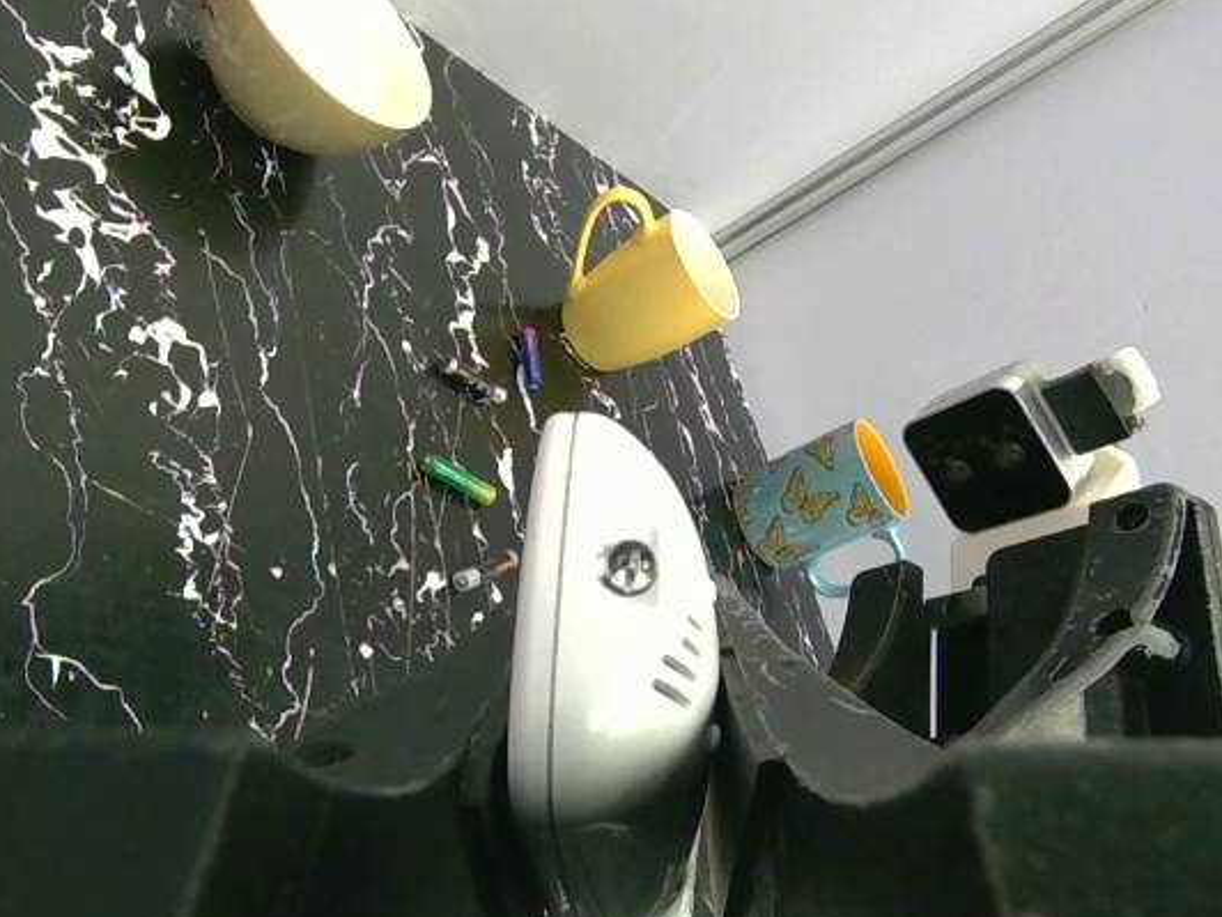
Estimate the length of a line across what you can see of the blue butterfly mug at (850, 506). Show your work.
Physical size: about 13.0 cm
Endpoints: (759, 554), (902, 479)
Apparent size = sqrt((902 - 759)^2 + (554 - 479)^2) = 161 px
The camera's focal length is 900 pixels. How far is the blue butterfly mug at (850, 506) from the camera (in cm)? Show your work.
Depth = focal length * physical size / apparent size = 900 * 13.0 / 161 = 72.7 cm
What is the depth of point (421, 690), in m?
0.093
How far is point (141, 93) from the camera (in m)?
0.388
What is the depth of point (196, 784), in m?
0.034
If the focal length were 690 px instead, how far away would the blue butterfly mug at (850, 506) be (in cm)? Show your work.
Depth = focal length * physical size / apparent size = 690 * 13.0 / 161 = 55.7 cm
